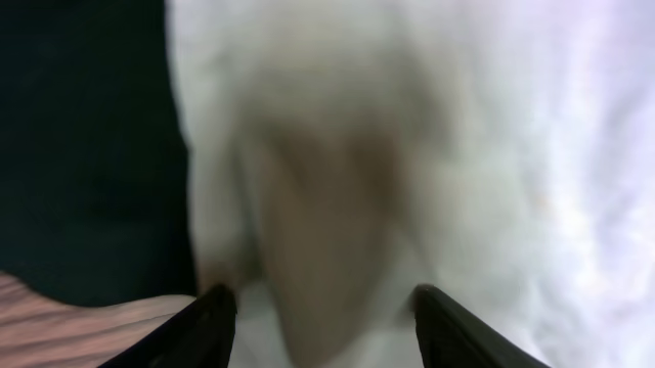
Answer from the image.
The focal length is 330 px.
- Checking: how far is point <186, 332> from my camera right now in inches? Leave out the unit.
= 2.6
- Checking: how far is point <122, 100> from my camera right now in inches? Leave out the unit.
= 3.8
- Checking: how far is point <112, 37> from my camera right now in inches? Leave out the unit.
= 3.7
